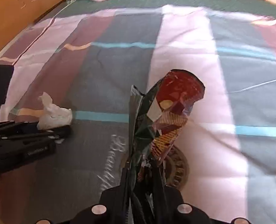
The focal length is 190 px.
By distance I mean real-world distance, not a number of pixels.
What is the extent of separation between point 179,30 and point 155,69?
0.17m

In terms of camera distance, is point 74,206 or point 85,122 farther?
point 85,122

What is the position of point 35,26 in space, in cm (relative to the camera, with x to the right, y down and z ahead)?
(-40.6, -34.9, 59.8)

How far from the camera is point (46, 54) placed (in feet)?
1.44

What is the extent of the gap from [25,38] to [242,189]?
2.435ft

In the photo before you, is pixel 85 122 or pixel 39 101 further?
pixel 39 101

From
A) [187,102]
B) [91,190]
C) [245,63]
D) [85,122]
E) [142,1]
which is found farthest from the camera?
[142,1]

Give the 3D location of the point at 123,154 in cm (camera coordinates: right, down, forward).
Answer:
(-1.8, 5.4, 23.0)

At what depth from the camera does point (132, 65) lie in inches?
13.59

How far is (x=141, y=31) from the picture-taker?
43.4cm

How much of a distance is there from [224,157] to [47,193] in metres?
0.23

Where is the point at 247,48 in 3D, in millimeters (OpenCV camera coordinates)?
(244, -150, 350)

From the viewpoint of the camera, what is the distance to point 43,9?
66.3 cm

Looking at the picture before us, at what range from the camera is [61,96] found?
318 millimetres

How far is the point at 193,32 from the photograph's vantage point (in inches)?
15.83

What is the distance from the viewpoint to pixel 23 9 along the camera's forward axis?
55.4 cm

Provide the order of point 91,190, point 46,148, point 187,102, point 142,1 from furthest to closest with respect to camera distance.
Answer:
point 142,1
point 91,190
point 46,148
point 187,102

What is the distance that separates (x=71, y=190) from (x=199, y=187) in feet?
0.51

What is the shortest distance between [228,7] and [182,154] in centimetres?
58.5

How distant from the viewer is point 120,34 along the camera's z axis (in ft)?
1.43

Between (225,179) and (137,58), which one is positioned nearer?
(225,179)

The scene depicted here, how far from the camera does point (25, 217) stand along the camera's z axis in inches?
7.34

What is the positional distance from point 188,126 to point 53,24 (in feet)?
2.07
